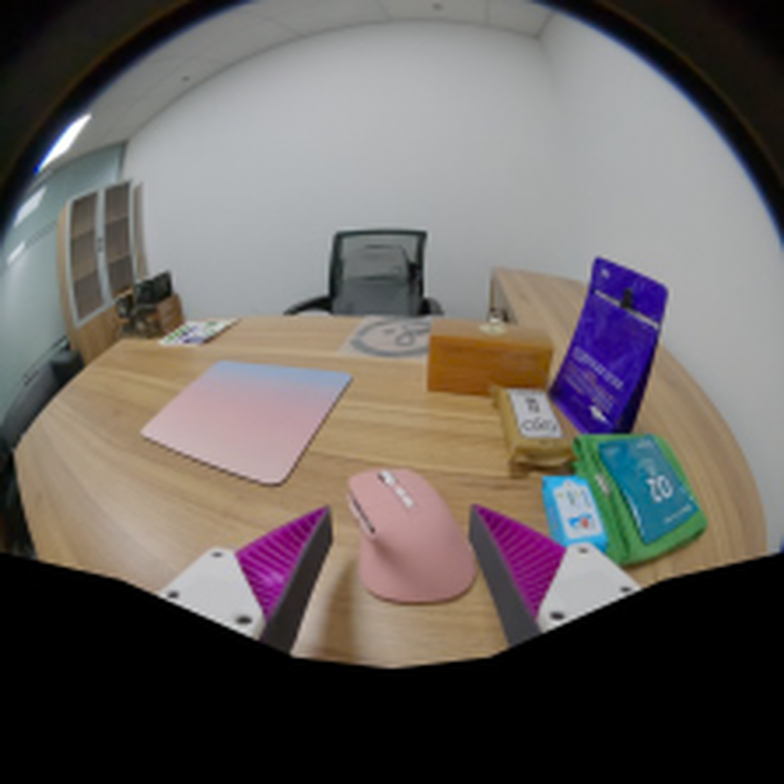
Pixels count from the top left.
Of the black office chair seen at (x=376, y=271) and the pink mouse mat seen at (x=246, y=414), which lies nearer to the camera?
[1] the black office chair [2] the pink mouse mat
[2] the pink mouse mat

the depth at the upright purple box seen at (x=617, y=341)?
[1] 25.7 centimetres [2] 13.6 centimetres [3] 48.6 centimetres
[1] 25.7 centimetres

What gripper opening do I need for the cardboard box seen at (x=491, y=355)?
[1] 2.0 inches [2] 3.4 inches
[2] 3.4 inches

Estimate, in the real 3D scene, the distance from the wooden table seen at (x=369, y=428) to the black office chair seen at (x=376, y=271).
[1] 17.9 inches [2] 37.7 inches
[2] 37.7 inches

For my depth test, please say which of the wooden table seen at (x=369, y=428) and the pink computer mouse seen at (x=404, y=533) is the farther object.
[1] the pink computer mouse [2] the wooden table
[2] the wooden table

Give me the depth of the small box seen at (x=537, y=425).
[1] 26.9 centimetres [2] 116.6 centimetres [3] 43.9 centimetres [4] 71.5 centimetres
[1] 26.9 centimetres

